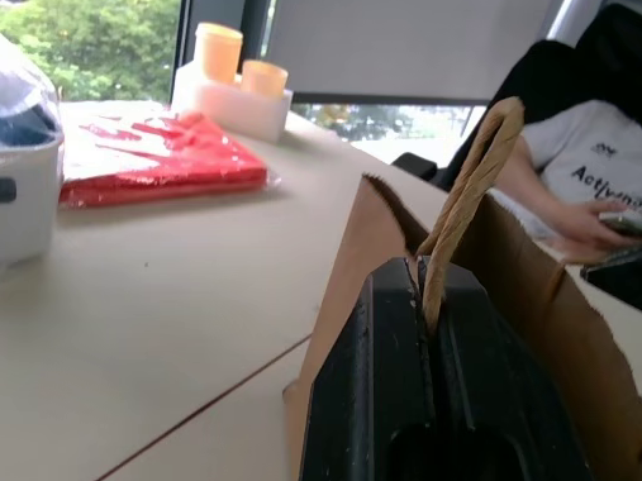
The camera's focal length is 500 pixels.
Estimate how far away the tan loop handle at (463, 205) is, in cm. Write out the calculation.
Physical span ≈ 3.3 cm
Endpoints: (423, 299), (509, 99)
Apparent span = √((509 - 423)² + (299 - 99)²) = 218 px
Distance = focal length × physical span / apparent span = 500 × 3.3 / 218 = 7.6 cm
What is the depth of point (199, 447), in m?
0.26
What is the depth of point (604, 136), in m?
0.98
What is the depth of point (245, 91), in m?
0.63
